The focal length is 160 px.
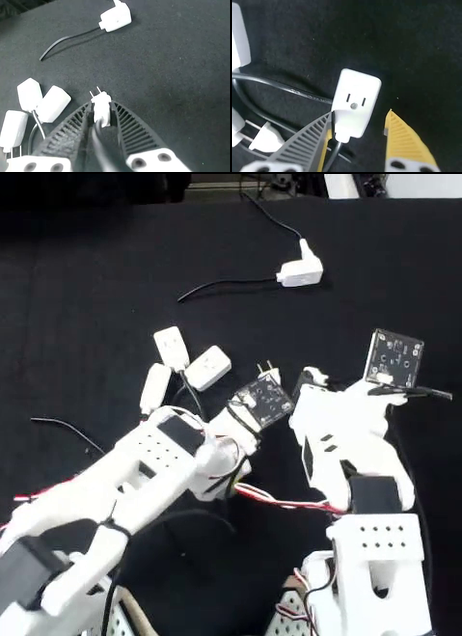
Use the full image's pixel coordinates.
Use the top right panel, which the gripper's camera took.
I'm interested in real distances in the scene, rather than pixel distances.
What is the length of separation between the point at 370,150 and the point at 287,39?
126mm

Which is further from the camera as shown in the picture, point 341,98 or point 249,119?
point 249,119

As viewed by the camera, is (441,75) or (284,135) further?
(284,135)

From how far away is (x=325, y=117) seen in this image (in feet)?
0.37

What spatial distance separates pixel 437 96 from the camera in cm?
13.9

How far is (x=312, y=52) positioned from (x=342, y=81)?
41 mm

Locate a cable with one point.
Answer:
(279, 87)

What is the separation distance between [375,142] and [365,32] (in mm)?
100

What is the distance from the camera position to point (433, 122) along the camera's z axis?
0.473 feet

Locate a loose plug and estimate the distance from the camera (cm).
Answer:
[265, 137], 15.6 cm

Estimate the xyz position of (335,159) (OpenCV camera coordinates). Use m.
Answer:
(-0.007, 0.074, 0.160)

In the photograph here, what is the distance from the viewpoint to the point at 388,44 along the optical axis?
133 mm

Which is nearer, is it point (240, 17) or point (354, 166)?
point (240, 17)

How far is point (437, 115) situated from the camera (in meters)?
0.14

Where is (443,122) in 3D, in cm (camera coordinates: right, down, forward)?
(8.8, 3.3, 14.4)

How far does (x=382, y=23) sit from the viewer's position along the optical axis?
13.0cm

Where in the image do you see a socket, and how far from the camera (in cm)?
(355, 102), 12.3 cm

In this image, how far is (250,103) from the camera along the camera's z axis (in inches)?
6.02

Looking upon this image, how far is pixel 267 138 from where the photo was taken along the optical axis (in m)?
0.16

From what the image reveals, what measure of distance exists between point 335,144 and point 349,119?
44 mm
